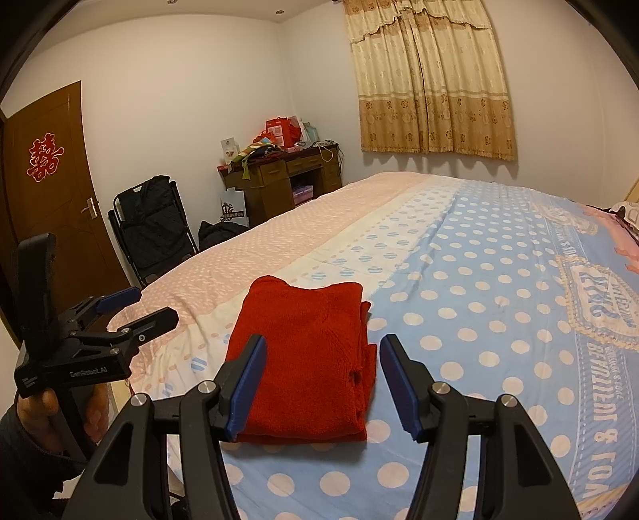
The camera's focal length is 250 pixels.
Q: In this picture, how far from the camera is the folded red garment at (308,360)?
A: The folded red garment at (308,360) appears at a camera distance of 25 centimeters.
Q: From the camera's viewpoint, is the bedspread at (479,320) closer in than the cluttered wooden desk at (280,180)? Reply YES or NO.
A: YES
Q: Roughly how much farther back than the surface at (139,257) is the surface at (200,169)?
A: The extra depth of the surface at (200,169) over the surface at (139,257) is 35 centimeters.
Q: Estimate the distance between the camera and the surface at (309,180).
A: In this image, the depth of the surface at (309,180) is roughly 240 centimeters.
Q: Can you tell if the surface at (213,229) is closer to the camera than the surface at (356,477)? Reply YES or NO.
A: NO
